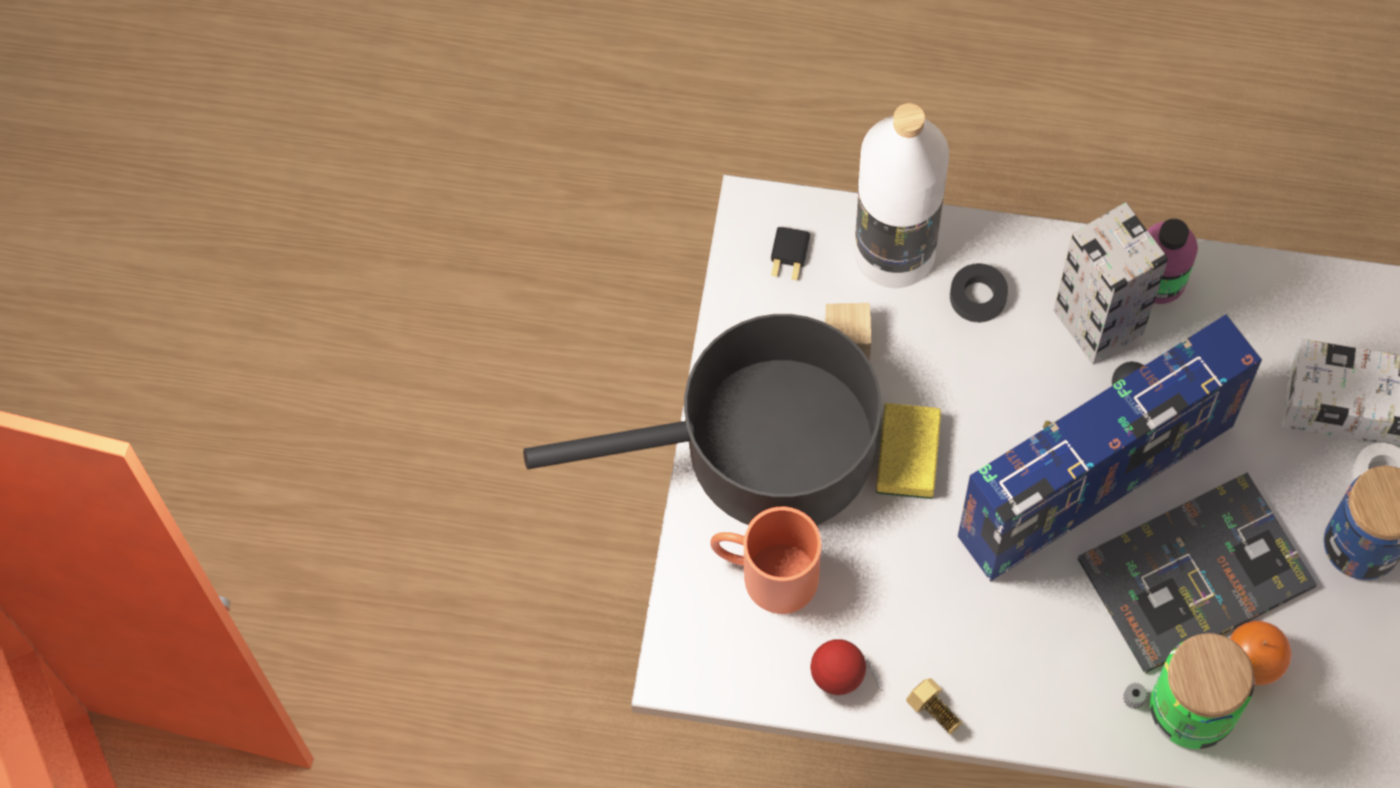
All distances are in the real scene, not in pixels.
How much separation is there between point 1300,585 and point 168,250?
1807 mm

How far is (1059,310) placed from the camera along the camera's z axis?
296.3 centimetres

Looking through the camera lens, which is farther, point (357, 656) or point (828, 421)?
point (357, 656)

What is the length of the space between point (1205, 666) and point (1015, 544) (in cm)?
22.8

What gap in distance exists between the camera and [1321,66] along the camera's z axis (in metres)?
4.04

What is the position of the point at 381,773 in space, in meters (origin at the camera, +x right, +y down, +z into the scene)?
(-0.419, 0.499, 3.676)

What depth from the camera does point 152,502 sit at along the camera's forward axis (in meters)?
2.72

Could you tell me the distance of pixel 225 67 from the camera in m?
4.07

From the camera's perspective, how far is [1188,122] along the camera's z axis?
4.01m

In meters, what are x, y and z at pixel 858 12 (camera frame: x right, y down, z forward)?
(0.232, -0.558, 4.087)

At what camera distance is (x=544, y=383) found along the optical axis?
3878 millimetres

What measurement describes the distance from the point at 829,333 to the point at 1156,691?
1.605 feet

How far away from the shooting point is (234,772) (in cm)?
368.1

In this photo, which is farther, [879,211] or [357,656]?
[357,656]

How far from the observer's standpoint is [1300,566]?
2.86 meters

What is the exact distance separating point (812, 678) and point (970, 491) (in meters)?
0.25
